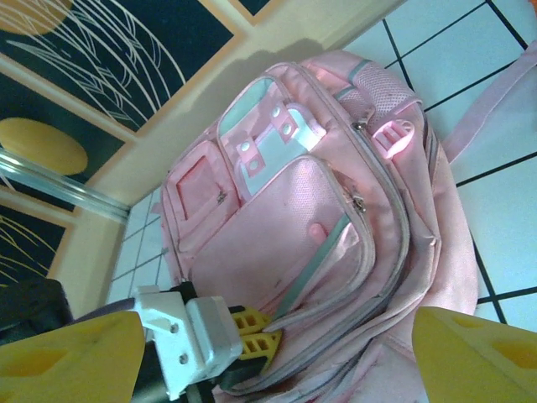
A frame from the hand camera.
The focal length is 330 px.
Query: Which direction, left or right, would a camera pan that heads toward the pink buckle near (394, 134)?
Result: right
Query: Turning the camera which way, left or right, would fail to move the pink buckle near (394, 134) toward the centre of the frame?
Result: left
